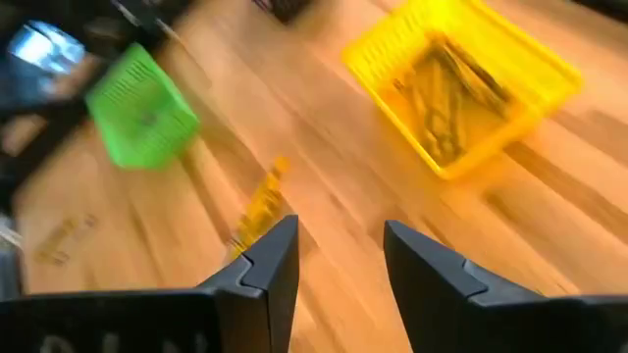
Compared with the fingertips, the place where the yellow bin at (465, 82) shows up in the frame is higher.
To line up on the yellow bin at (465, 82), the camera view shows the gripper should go up.
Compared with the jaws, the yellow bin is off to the right.
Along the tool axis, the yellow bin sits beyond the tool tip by 8.1 inches.
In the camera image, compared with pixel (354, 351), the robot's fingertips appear higher.
